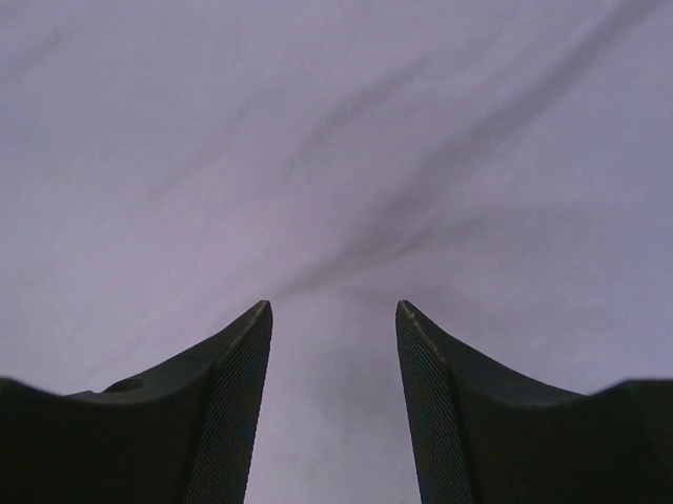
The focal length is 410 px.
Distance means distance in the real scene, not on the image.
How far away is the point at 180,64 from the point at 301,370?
194 millimetres

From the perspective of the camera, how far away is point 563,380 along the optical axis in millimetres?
199

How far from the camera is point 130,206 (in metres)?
0.265

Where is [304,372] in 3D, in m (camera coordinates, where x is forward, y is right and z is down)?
(0.242, -0.019, 0.068)

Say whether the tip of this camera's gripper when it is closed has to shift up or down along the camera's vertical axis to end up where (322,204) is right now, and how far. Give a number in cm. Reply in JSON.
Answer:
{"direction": "up", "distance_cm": 4.8}

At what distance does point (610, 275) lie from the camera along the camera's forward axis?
0.616ft

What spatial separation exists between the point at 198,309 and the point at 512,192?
0.633 ft

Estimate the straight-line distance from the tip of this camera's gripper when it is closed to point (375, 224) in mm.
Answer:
81

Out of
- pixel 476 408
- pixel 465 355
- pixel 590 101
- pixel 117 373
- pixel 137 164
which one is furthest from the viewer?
pixel 117 373

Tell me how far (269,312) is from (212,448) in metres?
0.063

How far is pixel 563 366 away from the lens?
0.199m

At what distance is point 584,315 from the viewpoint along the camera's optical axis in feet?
0.633

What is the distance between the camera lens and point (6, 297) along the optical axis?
0.311m

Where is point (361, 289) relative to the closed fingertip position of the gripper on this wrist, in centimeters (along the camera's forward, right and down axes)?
(7.6, 1.5, -0.1)

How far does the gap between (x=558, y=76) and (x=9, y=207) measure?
1.184 ft

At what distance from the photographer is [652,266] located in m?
0.182

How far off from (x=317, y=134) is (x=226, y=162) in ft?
0.189

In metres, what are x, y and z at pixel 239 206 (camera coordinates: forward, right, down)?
(0.242, -0.057, -0.030)

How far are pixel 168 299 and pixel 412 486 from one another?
7.29 inches

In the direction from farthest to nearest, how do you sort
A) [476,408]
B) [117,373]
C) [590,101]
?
1. [117,373]
2. [590,101]
3. [476,408]

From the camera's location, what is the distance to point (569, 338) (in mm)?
196

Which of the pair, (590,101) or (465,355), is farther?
(590,101)

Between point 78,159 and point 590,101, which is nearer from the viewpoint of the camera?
point 590,101

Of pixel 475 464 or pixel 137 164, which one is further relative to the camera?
pixel 137 164

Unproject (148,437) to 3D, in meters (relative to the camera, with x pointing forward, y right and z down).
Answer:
(0.053, -0.025, 0.024)

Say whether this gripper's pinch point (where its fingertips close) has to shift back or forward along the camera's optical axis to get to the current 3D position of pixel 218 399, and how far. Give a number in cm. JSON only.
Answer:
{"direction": "back", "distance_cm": 6.7}

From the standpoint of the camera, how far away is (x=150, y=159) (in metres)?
0.256
